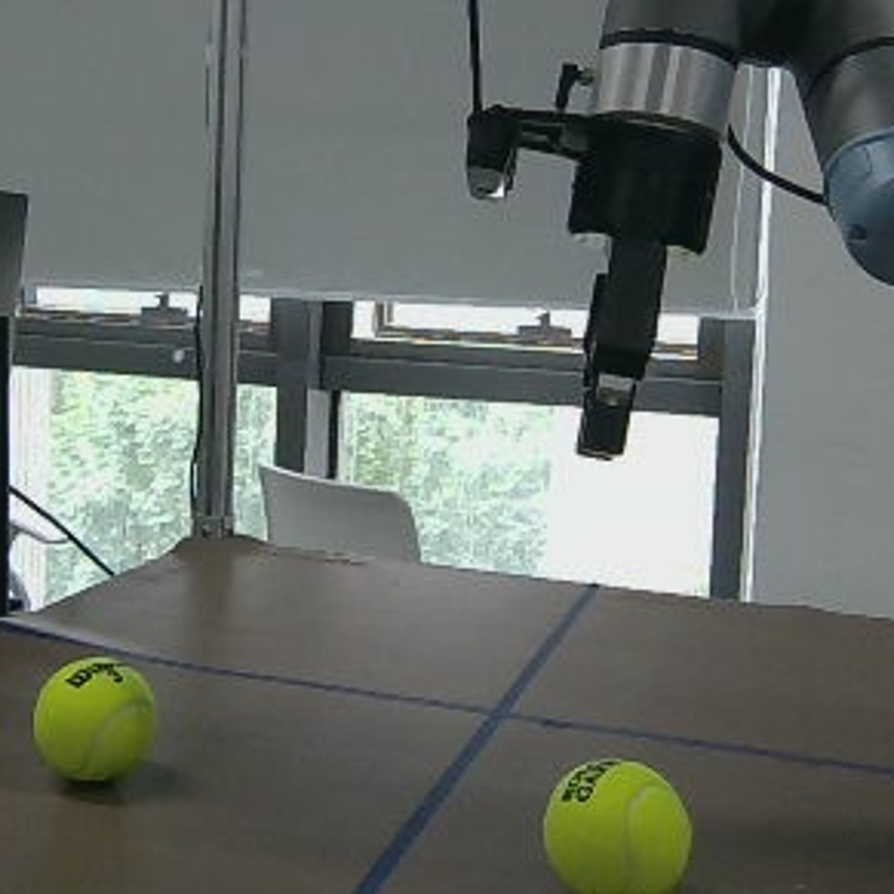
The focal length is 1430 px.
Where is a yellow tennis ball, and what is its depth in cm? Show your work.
Pixel: (612, 824)
Endpoints: (545, 834), (692, 834)
Apparent size = 692 - 545 = 147 px
True size: about 6.8 cm
Depth = focal length * true size / apparent size = 1430 * 6.8 / 147 = 66.1 cm
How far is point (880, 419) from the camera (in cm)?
227.8
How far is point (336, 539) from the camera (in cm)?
213.7
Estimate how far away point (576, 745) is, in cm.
88.8
